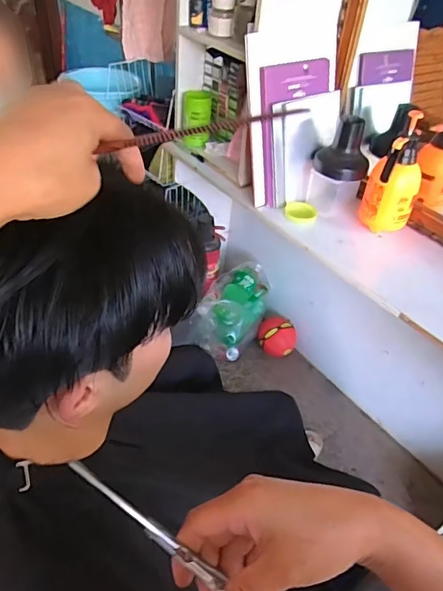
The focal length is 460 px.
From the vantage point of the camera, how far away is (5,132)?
0.206m

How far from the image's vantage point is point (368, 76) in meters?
1.387

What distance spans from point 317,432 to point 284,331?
413 millimetres

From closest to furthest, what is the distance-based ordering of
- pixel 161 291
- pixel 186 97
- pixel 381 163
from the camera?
pixel 161 291
pixel 381 163
pixel 186 97

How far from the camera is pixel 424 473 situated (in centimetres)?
152.6

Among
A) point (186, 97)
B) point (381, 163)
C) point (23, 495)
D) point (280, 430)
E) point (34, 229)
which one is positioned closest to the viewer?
point (34, 229)

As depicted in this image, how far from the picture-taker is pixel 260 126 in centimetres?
123.8

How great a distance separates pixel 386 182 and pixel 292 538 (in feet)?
3.407

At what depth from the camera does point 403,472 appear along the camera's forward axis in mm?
1517

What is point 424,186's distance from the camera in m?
1.307

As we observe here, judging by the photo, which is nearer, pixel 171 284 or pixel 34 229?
pixel 34 229

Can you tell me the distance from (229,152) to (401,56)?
598mm

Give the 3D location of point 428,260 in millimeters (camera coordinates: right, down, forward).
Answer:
(530, -90, 1191)

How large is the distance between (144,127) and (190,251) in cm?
150.8

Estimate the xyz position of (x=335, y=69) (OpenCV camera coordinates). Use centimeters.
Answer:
(32.6, -64.8, 133.1)

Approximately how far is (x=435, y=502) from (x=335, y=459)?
328 mm

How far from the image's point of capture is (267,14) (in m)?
1.135

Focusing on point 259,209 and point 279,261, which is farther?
point 279,261

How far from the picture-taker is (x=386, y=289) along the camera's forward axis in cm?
120.1

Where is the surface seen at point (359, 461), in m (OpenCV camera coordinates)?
(0.457, 0.551, 1.540)

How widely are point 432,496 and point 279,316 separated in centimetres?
81.2

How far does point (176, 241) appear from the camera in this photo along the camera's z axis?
34.1 centimetres
